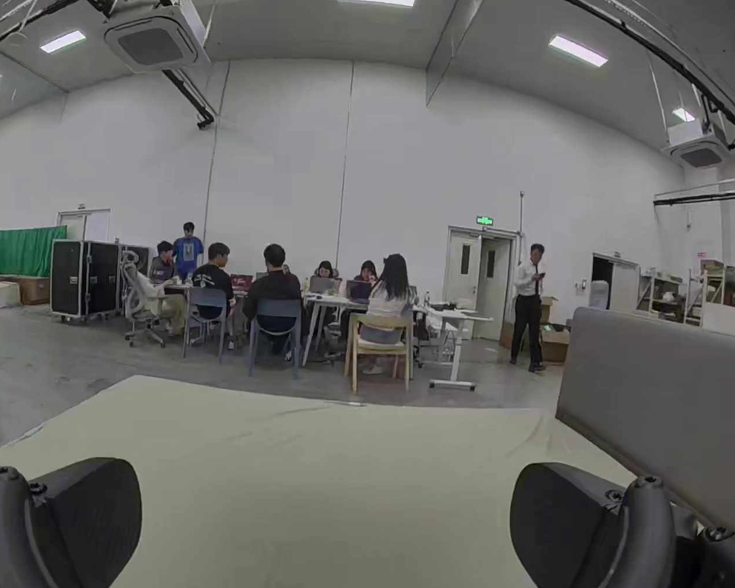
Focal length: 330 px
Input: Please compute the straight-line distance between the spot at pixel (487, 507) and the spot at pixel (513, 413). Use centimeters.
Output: Around 75.6 cm.
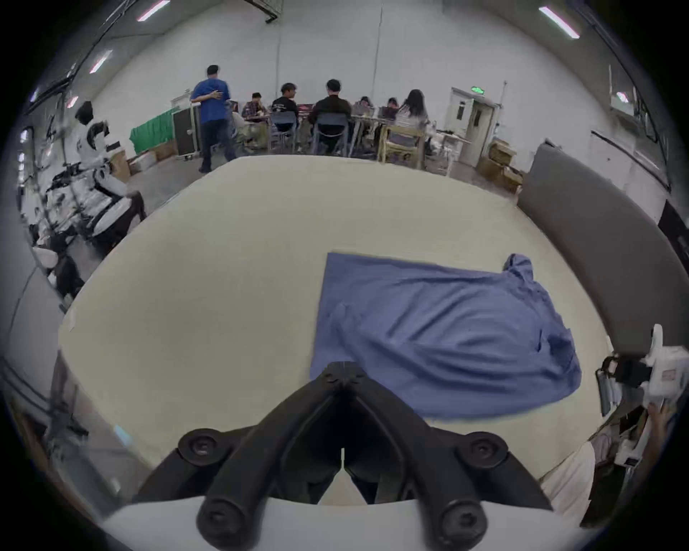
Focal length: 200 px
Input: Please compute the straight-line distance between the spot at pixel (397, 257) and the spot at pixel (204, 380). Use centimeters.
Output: Around 46.5 cm.
